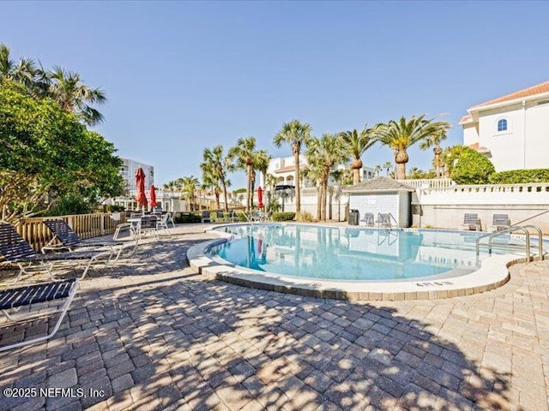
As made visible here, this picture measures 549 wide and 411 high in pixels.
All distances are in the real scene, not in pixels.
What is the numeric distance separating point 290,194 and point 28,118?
72.6ft

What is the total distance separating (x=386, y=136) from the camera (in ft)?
66.8

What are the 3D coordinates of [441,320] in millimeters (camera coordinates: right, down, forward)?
(2354, 1628, 3426)

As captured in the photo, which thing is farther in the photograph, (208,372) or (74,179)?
(74,179)

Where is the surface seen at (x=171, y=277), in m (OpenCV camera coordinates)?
(-2.36, 1.67, 5.59)

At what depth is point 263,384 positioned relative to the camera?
224 cm

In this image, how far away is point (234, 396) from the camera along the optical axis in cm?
210

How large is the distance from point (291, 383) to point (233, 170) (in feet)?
89.1

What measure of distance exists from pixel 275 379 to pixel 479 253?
30.4ft

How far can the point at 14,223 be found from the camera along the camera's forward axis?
23.5 ft

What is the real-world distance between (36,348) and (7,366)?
0.29 metres

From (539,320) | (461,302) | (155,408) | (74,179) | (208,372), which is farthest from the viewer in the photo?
(74,179)

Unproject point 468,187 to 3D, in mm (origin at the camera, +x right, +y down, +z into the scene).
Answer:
(12474, -1184, 15586)

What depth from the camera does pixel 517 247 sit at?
7.73 meters

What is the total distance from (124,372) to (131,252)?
6.86 meters

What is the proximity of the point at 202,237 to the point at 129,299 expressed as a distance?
7.68 m

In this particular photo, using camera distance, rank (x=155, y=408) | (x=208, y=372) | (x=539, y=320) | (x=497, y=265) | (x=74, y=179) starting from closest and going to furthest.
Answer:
(x=155, y=408) → (x=208, y=372) → (x=539, y=320) → (x=497, y=265) → (x=74, y=179)

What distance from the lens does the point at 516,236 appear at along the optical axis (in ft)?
37.2

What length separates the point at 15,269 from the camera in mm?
6125

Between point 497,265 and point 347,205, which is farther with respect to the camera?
point 347,205

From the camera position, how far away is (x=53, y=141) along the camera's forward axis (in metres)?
5.41

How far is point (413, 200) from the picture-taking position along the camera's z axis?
58.0 feet

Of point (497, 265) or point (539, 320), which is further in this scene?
point (497, 265)
